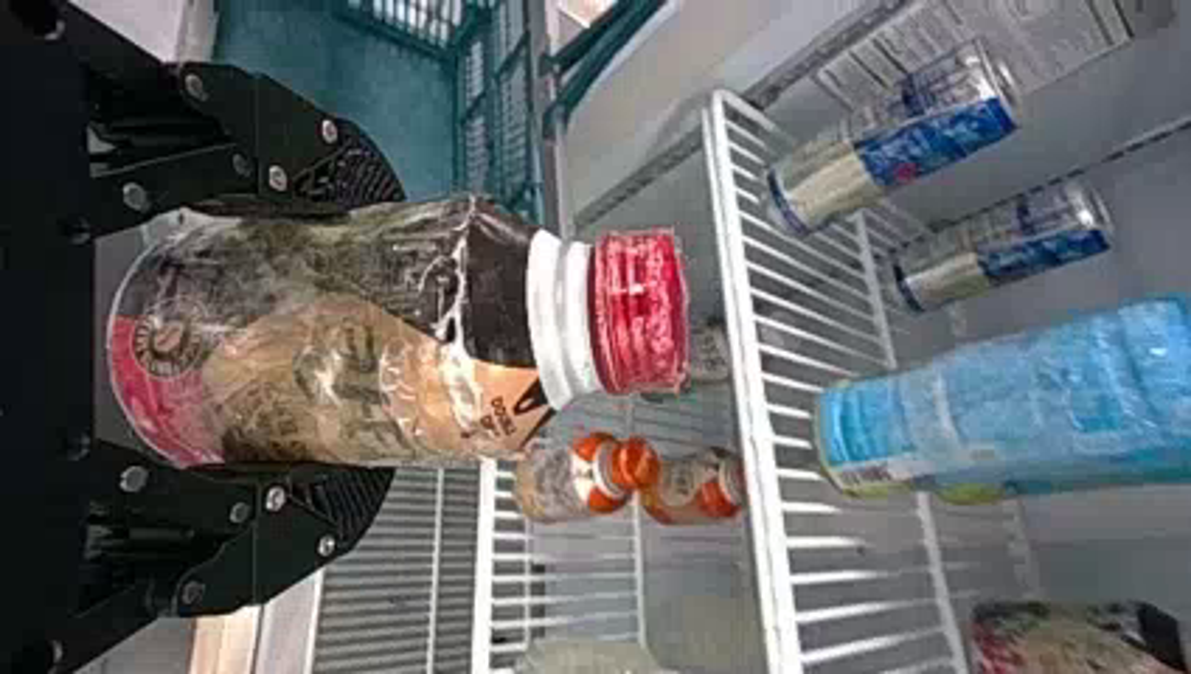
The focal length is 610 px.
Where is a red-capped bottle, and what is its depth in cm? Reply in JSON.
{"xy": [580, 478], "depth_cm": 46.2}
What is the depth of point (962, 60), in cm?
29.5
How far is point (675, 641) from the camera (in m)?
0.556
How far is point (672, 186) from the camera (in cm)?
48.9
